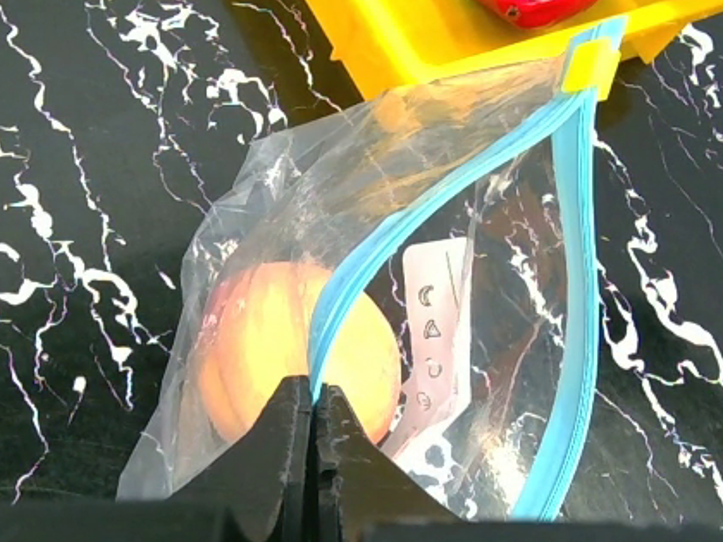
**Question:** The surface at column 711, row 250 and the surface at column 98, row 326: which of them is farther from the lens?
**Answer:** The surface at column 711, row 250

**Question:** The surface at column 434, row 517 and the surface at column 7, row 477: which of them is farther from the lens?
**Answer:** The surface at column 7, row 477

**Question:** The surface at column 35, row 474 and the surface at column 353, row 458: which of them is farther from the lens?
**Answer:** The surface at column 35, row 474

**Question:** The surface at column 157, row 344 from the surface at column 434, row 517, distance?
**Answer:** 23.0 centimeters

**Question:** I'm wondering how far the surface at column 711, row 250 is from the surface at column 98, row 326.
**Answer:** 33.6 centimeters

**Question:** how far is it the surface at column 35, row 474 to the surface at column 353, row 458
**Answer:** 20.5 centimeters

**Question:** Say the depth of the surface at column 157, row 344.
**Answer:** 28.5 centimeters

